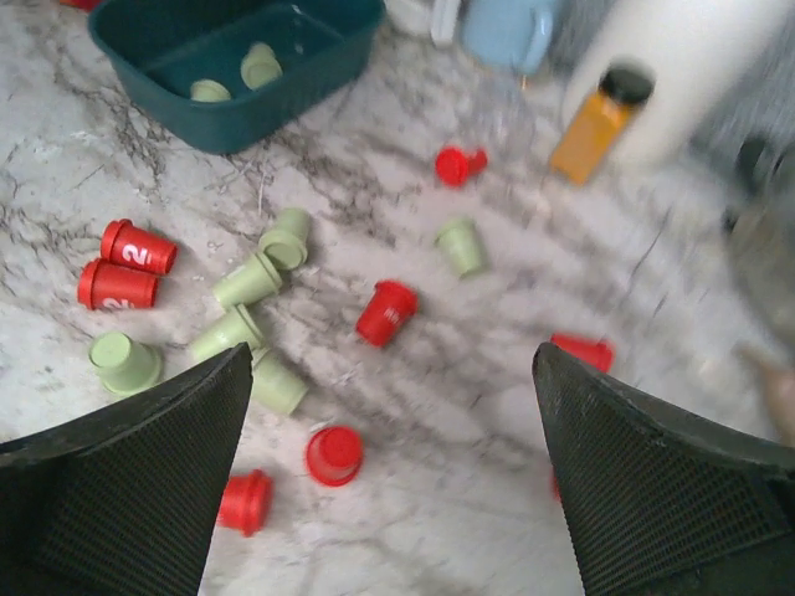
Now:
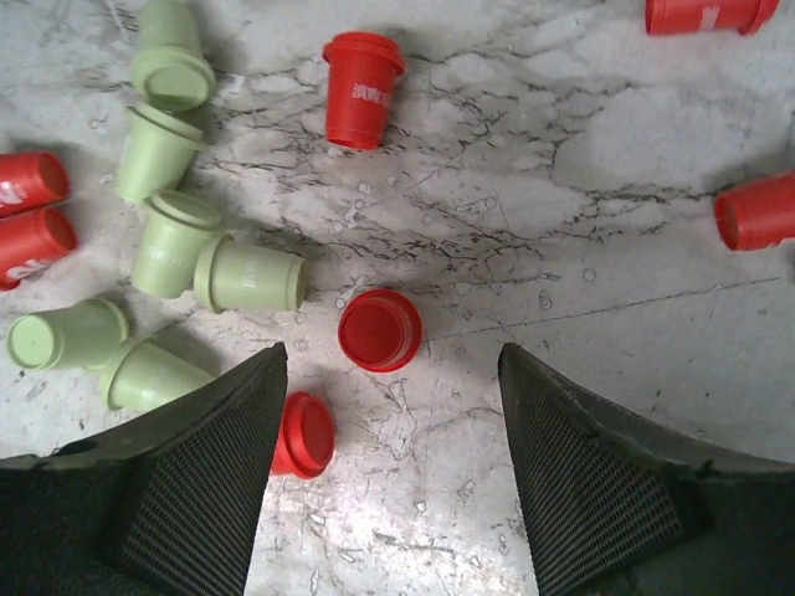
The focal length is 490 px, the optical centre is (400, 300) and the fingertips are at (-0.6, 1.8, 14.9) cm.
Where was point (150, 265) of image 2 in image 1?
[213, 342]
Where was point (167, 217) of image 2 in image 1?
[243, 321]
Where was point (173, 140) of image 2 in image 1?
[267, 281]
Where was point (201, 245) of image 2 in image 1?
[255, 348]
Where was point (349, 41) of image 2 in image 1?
[394, 284]
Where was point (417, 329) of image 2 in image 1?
[359, 465]
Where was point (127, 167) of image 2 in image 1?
[230, 280]
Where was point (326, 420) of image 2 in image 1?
[265, 503]
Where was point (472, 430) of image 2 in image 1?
[361, 555]
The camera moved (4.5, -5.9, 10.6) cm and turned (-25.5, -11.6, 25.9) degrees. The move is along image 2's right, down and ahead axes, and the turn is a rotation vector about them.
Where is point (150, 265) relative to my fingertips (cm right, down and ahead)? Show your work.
Same point in image 1: (213, 342)
Lens distortion: small
With the camera's turn undone = (213, 342) rotated by (25.5, 11.6, -25.9) degrees = (302, 183)
Shift in x = 302 - 150 = 152 px
Pixels from centre = 302 - 400 = -98 px
Depth = (focal length × move right - pixels from centre × move ahead) / shift = (490 × 4.5 - (-98) × 10.6) / 152 = (2205 - (-1038.8)) / 152 = 3243.8 / 152 = 21.3 cm
Right of the camera = (x - centre x) × depth / focal length = (150 - 400) × 21.3 / 490 = -10.9 cm
Down from the camera = (y - centre y) × depth / focal length = (265 - 300) × 21.3 / 490 = -1.5 cm
Offset = (right, down, depth) - fingertips = (-10.9, -1.5, 21.3) - (-0.6, 1.8, 14.9) = (-10.3, -3.3, 6.4) cm
Between the fingers? no
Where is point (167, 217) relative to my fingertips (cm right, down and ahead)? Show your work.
Same point in image 1: (243, 321)
Lens distortion: small
With the camera's turn undone = (243, 321) rotated by (25.5, 11.6, -25.9) degrees = (315, 151)
Shift in x = 315 - 167 = 148 px
Pixels from centre = 315 - 400 = -85 px
Depth = (focal length × move right - pixels from centre × move ahead) / shift = (490 × 4.5 - (-85) × 10.6) / 148 = (2205 - (-901)) / 148 = 3106 / 148 = 21.0 cm
Right of the camera = (x - centre x) × depth / focal length = (167 - 400) × 21.0 / 490 = -10.0 cm
Down from the camera = (y - centre y) × depth / focal length = (217 - 300) × 21.0 / 490 = -3.6 cm
Offset = (right, down, depth) - fingertips = (-10.0, -3.6, 21.0) - (-0.6, 1.8, 14.9) = (-9.4, -5.4, 6.1) cm
Between the fingers? no
